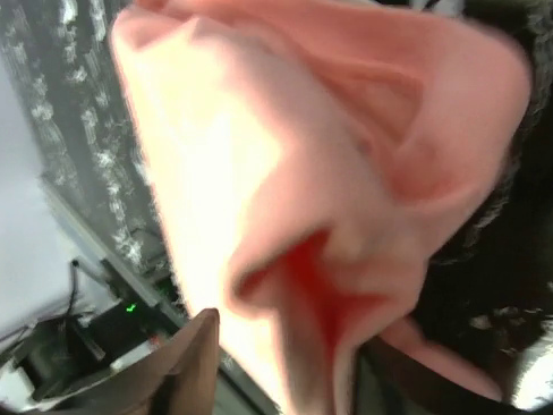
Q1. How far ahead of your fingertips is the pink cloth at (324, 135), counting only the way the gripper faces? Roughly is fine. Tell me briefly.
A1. Around 21mm forward.

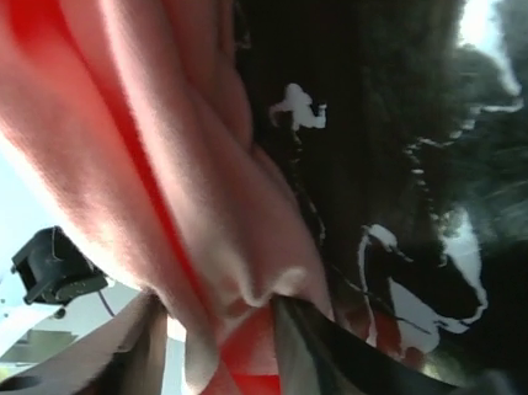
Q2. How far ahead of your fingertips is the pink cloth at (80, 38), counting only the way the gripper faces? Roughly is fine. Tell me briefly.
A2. Around 8mm forward.

